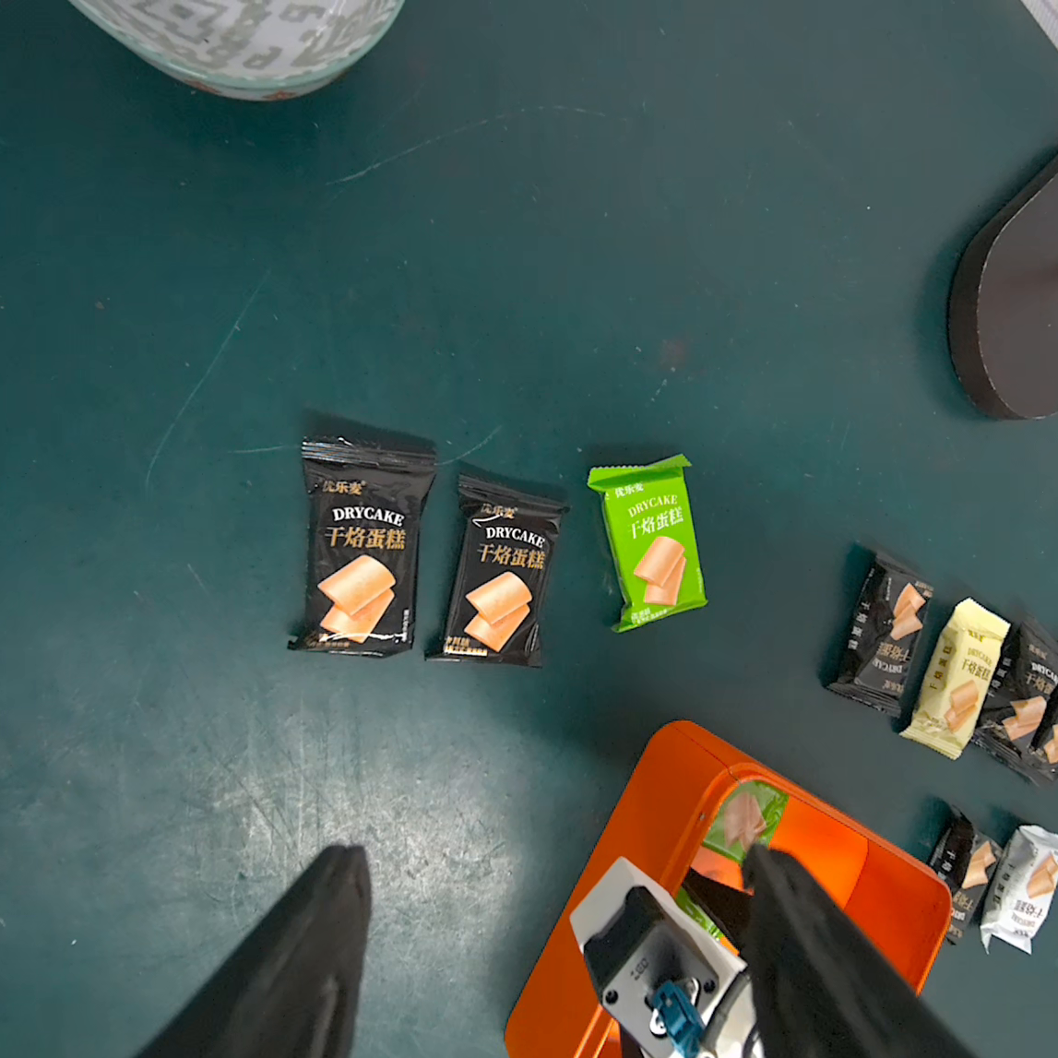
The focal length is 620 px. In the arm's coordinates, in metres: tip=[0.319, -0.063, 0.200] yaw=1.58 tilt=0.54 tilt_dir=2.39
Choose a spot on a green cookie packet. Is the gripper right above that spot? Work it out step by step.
Green cookie packet: pixel (743, 816)
Spot straight below the gripper: (400, 634)
Offset right in the image ≈ 0.174 m
Offset up in the image ≈ -0.107 m
Image right, in the arm's axes = (cos(yaw), sin(yaw)) = (cos(1.58), sin(1.58)) = (-0.009, 1.000)
Image up, in the arm's axes = (-sin(yaw), cos(yaw)) = (-1.000, -0.009)
Move = offset right × image right + offset up × image up = 0.174 × (-0.009, 1.000) + (-0.107) × (-1.000, -0.009) = (0.105, 0.175) m
Goal = tip + move = (0.319, -0.063) + (0.105, 0.175) = (0.424, 0.112) m
Length of the move = √(0.105² + 0.175²) = 0.204 m
Lined up (within 0.02 m)? 0.204 ≥ 0.02, so no
